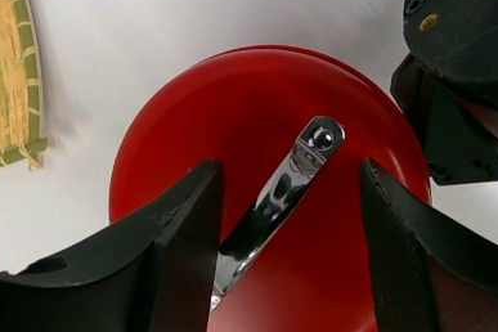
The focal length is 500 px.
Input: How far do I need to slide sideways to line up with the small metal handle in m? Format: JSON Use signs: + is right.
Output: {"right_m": 0.011}
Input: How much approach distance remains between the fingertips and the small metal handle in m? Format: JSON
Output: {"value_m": 0.012}
